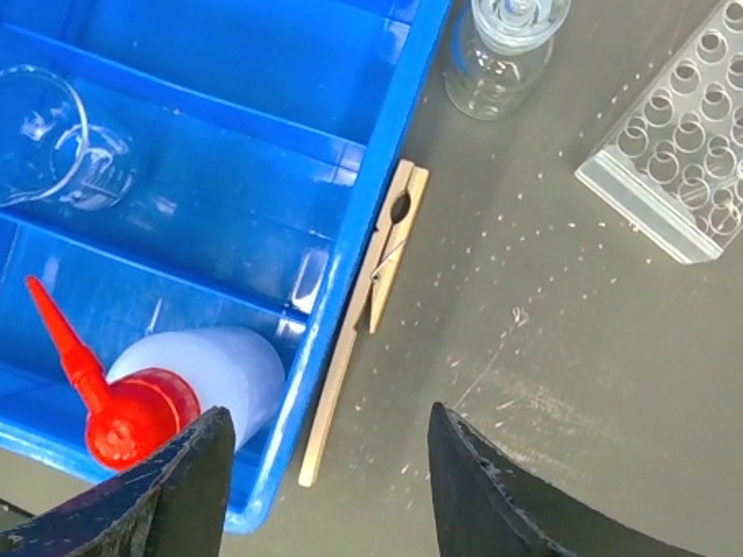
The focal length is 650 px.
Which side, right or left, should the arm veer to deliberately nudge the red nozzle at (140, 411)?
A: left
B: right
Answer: A
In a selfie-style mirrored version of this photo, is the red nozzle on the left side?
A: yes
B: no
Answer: B
